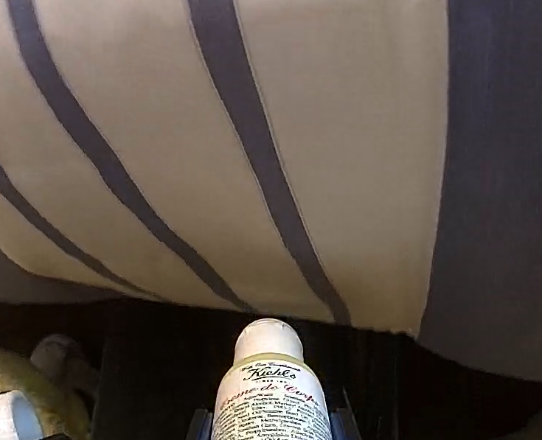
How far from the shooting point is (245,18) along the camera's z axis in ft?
0.293

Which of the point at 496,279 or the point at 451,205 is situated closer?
the point at 451,205

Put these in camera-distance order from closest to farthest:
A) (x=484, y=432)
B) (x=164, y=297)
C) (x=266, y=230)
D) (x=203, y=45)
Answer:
(x=203, y=45), (x=266, y=230), (x=164, y=297), (x=484, y=432)

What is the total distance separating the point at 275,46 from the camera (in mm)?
92

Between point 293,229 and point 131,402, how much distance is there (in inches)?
7.57

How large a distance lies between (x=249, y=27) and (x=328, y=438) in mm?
90

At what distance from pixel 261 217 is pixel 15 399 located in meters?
0.115

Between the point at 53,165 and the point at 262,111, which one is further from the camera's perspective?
the point at 53,165

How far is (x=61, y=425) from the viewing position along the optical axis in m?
0.341

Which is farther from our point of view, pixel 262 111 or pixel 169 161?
pixel 169 161

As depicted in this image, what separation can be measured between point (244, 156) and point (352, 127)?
3.2 cm

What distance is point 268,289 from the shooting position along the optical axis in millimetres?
205

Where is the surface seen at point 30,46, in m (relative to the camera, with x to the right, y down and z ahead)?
(-0.064, -0.051, 0.106)

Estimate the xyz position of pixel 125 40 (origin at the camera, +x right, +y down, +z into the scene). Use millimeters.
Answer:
(-34, -44, 100)

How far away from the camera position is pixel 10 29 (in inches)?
4.09

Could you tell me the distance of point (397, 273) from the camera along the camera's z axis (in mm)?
158

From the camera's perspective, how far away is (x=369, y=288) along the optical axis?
177 mm

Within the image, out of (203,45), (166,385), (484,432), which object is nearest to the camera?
(203,45)

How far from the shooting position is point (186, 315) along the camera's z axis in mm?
291

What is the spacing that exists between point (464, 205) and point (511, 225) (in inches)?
0.62

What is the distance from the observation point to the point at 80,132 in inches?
4.98

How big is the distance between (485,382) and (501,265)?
33.7cm

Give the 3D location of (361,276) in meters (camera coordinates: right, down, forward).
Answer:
(0.034, 0.020, 0.168)
